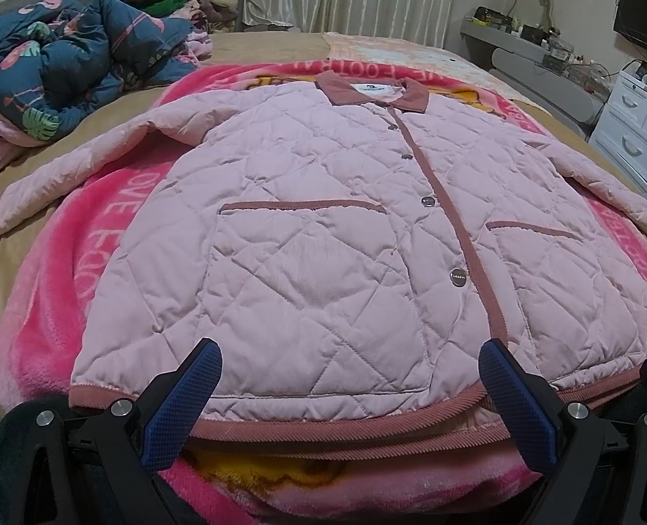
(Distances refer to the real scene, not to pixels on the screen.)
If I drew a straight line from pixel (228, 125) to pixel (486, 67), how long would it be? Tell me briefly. 292.1 centimeters or so.
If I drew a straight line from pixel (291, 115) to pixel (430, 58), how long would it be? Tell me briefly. 109.9 centimeters or so.
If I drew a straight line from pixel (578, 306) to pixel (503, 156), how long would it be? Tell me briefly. 29.6 centimeters or so.
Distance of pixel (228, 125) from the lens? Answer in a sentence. Pixel (228, 125) sits about 40.1 centimeters away.
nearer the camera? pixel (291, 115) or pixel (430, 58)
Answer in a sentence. Pixel (291, 115) is nearer.
